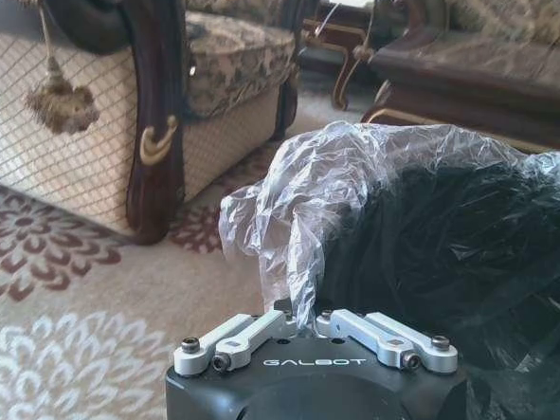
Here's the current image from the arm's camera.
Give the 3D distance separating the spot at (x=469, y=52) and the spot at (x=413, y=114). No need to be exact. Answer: About 0.29 m
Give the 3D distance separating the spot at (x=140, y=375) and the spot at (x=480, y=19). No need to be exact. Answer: About 1.83 m
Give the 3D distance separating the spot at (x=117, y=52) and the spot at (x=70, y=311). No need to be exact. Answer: About 0.50 m
